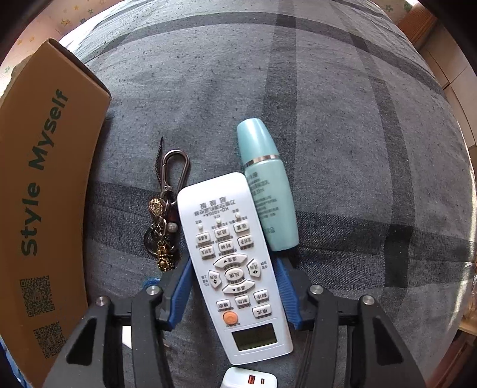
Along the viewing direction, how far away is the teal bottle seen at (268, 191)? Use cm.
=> Roughly 10.3 centimeters.
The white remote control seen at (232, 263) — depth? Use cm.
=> Roughly 10.4 centimeters.
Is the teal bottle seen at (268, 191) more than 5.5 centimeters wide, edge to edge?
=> No.
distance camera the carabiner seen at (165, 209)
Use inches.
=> Roughly 4.9 inches.
